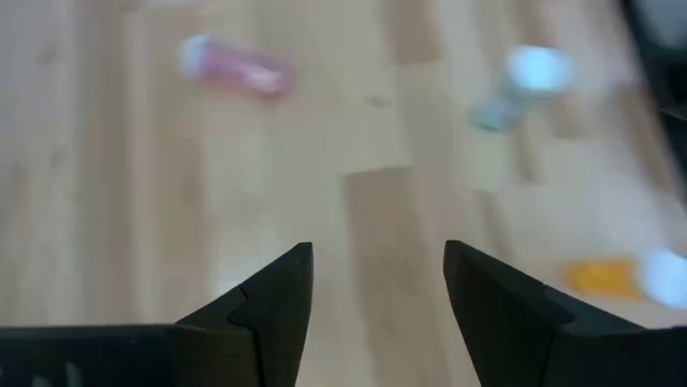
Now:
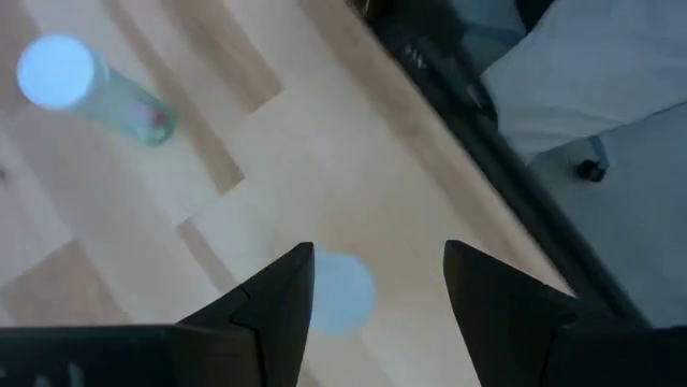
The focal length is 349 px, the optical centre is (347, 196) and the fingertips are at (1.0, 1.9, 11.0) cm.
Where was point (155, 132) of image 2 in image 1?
[498, 123]
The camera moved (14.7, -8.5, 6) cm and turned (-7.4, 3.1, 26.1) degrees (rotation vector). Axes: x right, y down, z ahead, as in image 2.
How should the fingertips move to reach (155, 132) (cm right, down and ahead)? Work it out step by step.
Same point in image 1: (498, 123)
Lens distortion: small
With the camera's turn undone = (498, 123) rotated by (7.4, -3.1, -26.1) degrees = (425, 20)
Shift in x = 425 - 155 = 270 px
Pixels from centre = 425 - 347 = 78 px
Depth = (focal length * move right - pixels from centre * move ahead) / shift = (349 * 14.7 - 78 * 6) / 270 = (5130.3 - 468) / 270 = 4662.3 / 270 = 17.3 cm
Right of the camera = (x - centre x) * depth / focal length = (155 - 347) * 17.3 / 349 = -9.5 cm
Down from the camera = (y - centre y) * depth / focal length = (132 - 196) * 17.3 / 349 = -3.2 cm
Offset = (right, down, depth) - fingertips = (-9.5, -3.2, 17.3) - (1.0, 1.9, 11.0) = (-10.5, -5.1, 6.3) cm
If I closed now, would that point be between the fingertips? no
